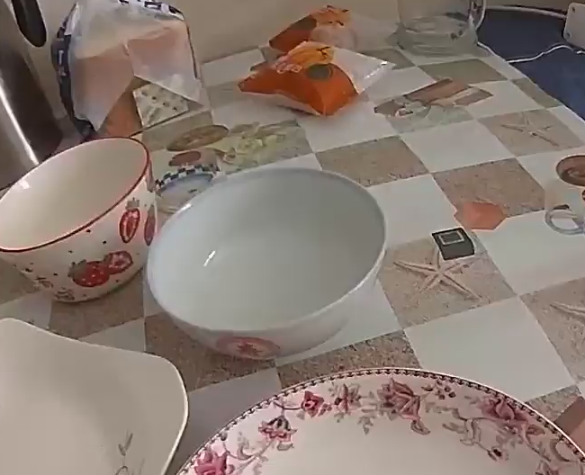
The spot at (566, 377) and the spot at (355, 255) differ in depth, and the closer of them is the spot at (566, 377).
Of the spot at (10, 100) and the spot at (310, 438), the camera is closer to the spot at (310, 438).
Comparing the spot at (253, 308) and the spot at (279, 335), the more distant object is the spot at (253, 308).
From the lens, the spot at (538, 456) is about 19 cm away.
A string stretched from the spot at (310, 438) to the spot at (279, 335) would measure 5 cm.
